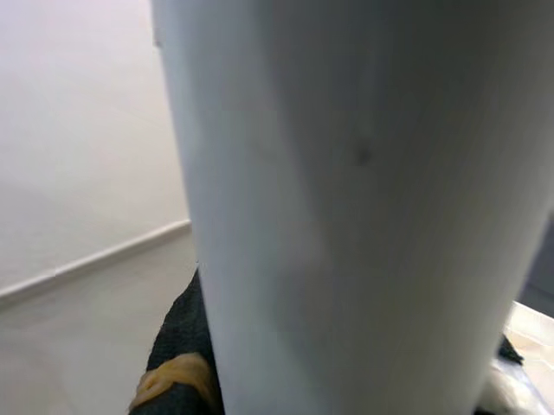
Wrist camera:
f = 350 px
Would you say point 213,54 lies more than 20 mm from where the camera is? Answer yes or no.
Yes.
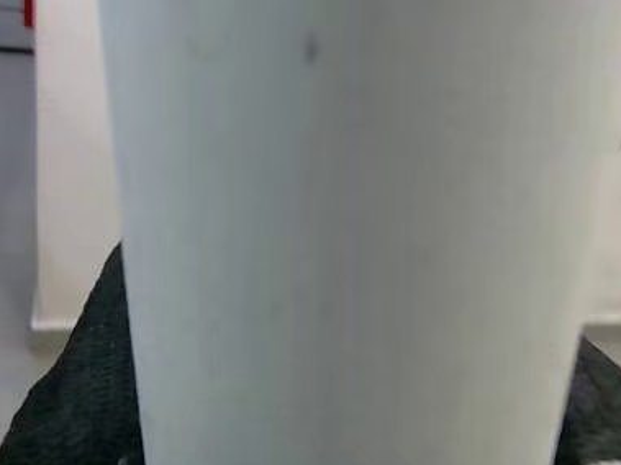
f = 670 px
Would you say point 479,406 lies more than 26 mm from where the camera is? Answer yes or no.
Yes.
